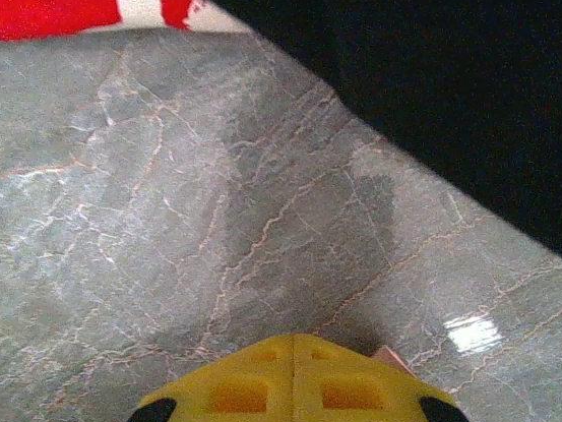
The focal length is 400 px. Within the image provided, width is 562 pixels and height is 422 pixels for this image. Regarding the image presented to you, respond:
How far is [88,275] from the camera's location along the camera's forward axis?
0.430ft

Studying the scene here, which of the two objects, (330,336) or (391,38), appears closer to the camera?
(391,38)

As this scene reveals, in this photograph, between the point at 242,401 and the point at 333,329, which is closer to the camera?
the point at 242,401

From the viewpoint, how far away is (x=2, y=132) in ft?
0.397

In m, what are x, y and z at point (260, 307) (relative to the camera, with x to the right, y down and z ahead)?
(-0.007, 0.031, 0.130)

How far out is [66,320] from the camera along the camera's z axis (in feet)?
0.445

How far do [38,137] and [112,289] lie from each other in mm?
52

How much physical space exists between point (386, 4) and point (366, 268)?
0.076 m

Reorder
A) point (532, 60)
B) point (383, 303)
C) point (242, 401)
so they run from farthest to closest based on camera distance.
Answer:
point (383, 303), point (532, 60), point (242, 401)

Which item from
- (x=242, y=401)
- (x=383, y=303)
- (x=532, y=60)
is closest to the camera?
(x=242, y=401)

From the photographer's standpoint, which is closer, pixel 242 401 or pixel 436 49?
pixel 242 401

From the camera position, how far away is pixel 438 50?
0.107m

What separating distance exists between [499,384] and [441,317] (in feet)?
0.108

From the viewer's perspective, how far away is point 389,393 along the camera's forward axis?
0.215ft

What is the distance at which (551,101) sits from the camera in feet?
0.354

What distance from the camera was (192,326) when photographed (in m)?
0.133

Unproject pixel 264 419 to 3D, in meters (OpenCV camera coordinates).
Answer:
(-0.002, 0.031, 0.060)

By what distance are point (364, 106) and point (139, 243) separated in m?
0.081

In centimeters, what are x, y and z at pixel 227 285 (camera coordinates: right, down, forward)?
(-1.7, 2.4, 12.9)

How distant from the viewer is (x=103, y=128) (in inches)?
4.68

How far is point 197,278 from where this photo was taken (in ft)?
0.422

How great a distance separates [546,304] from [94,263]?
5.73 inches
